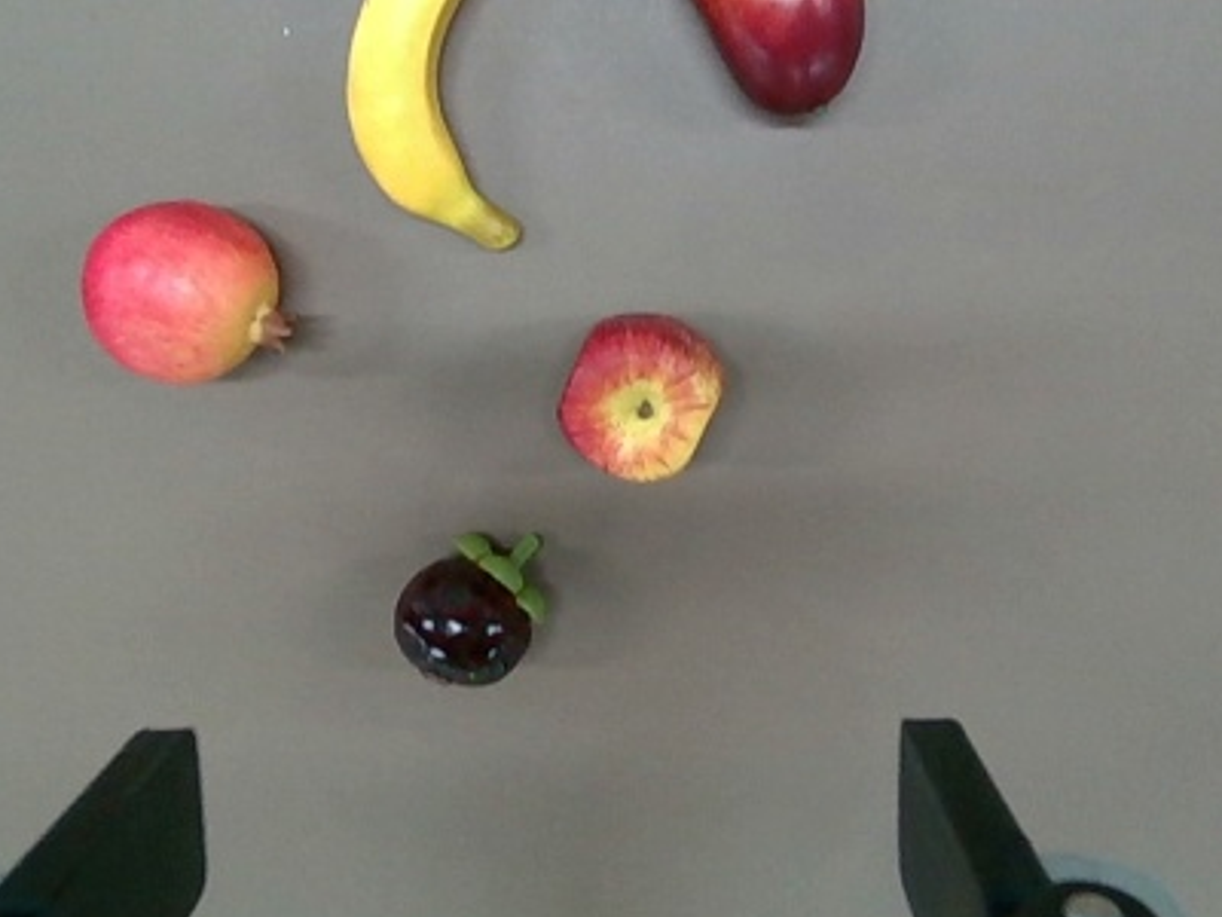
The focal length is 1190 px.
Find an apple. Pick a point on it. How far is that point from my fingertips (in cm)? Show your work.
Where the fingertips would meet: at (558, 751), depth ≈ 16.4 cm
Apple: at (646, 380), depth ≈ 48.5 cm
Ahead = object depth - fingertip depth = 48.5 - 16.4 = 32.1 cm
Right of the fingertips ≈ 1.6 cm
Down from the fingertips ≈ -3.1 cm
Straight-line distance = √(ahead² + right² + down²) = √(32.1² + 1.6² + (-3.1)²) = 32.3 cm
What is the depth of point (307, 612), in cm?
57.2
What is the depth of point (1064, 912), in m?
0.105
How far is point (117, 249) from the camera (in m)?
0.474
